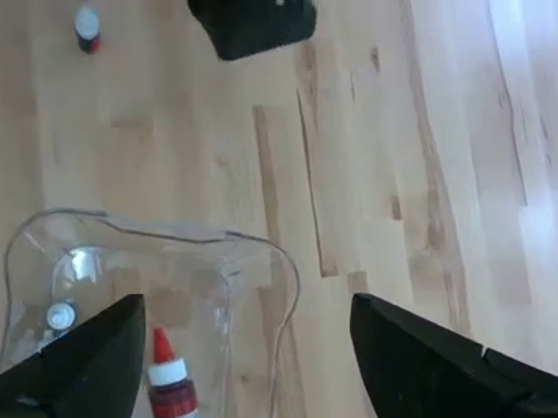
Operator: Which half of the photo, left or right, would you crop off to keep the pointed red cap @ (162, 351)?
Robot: right
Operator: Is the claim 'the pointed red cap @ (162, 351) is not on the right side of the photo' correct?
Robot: yes
